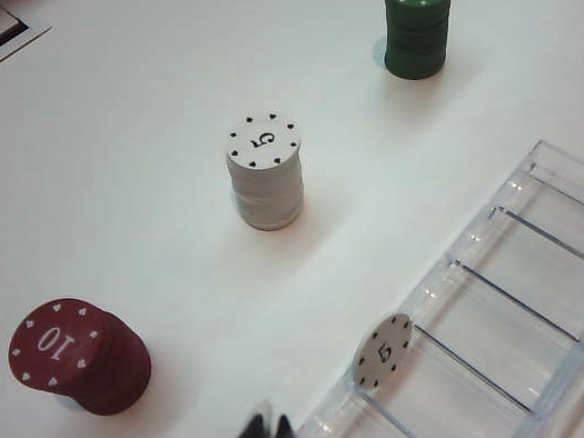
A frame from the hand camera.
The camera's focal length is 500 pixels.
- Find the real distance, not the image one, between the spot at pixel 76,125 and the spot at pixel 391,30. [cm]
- 22 centimeters.
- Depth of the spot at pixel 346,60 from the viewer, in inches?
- 14 inches.
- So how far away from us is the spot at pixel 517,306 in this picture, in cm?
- 24 centimeters.
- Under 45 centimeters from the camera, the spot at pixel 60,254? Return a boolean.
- True
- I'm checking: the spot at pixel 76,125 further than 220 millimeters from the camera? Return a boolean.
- True
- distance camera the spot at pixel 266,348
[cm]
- 25 centimeters.
